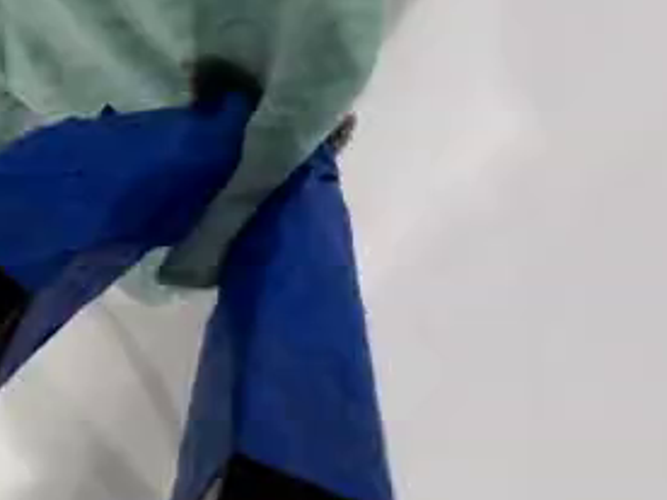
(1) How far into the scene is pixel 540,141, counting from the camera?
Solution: 24.9cm
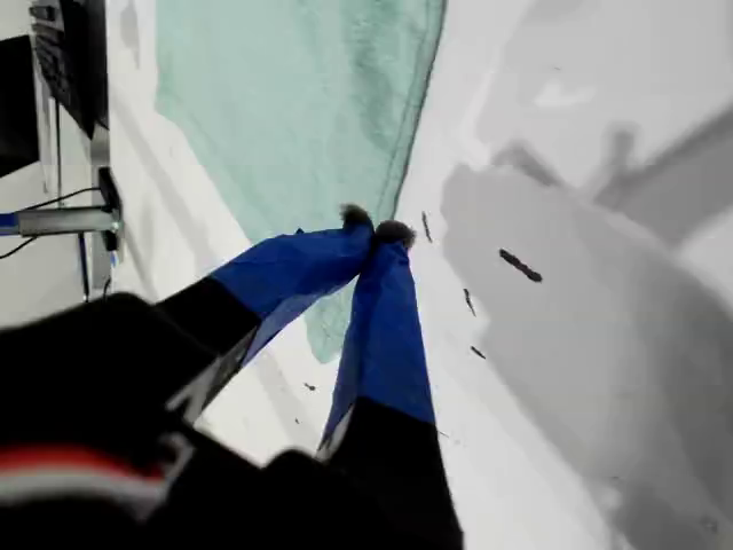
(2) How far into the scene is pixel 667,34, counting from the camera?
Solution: 12.8cm
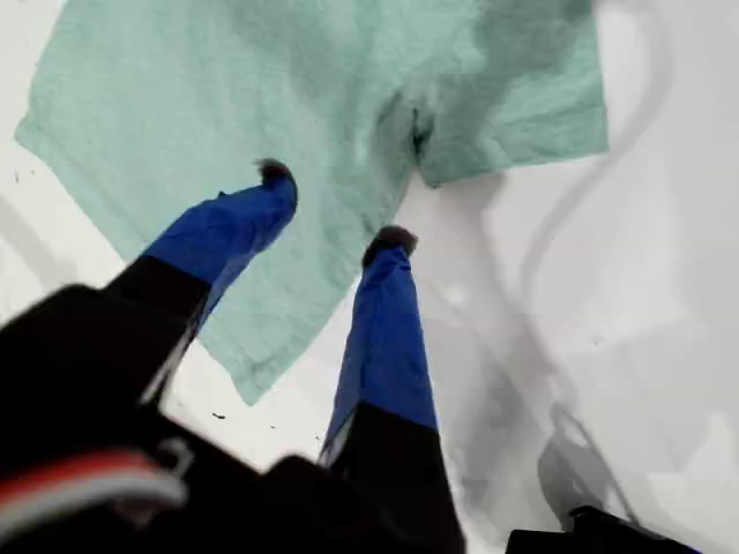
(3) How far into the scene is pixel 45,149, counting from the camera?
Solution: 41.8cm
